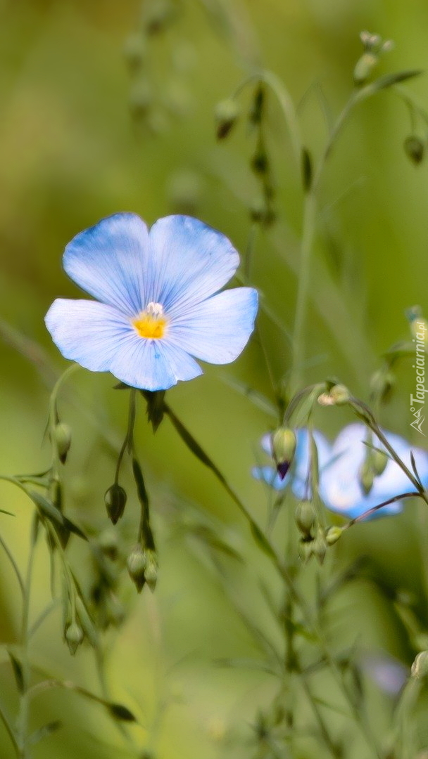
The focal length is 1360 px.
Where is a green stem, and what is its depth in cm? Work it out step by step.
Location: (303, 289)
Opposite edges: (294, 391), (312, 187)
Span in pixels = sqrt((312 - 294)^2 + (391 - 187)^2) = 205 px
Actual span: about 3.4 cm
Depth = focal length * actual span / span in pixels = 1360 * 3.4 / 205 = 22.6 cm
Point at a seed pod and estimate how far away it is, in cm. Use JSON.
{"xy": [284, 449], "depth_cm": 19.1}
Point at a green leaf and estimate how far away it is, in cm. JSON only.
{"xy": [17, 671], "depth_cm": 19.6}
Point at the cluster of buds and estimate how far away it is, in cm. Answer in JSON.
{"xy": [314, 533], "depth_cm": 19.2}
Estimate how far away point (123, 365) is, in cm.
18.2
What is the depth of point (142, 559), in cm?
19.1
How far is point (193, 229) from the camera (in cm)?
19.8
